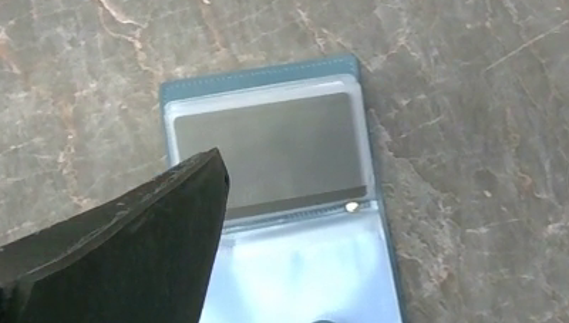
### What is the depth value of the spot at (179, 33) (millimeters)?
341 mm.

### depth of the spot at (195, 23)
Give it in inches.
13.4 in.

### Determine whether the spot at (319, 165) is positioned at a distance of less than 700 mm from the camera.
Yes.

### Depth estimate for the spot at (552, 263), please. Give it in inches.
12.3 in.

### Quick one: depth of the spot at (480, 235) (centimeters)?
31.6 cm.

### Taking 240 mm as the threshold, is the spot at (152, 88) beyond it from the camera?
Yes.

